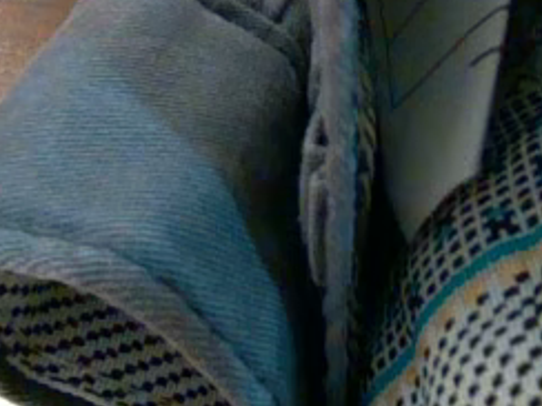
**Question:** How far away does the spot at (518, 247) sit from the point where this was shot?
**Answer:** 7.2 centimetres.

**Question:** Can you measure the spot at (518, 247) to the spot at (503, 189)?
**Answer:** 0.9 centimetres.

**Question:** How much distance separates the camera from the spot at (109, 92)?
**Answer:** 9.9 centimetres.

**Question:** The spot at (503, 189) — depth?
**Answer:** 7.9 centimetres.

